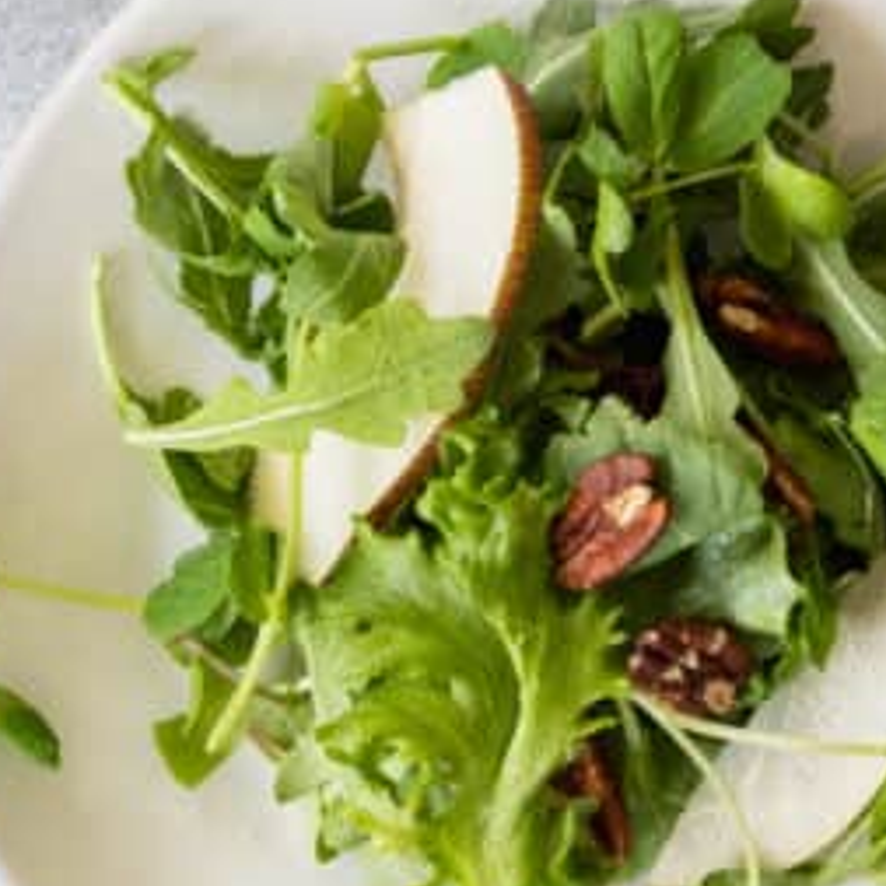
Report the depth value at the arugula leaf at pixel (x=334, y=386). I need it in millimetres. 710 mm
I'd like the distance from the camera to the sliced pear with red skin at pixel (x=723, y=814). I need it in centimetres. 74.6 cm
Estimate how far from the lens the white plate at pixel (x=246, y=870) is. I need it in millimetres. 771 mm
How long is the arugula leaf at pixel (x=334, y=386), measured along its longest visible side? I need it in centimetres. 5.5 cm
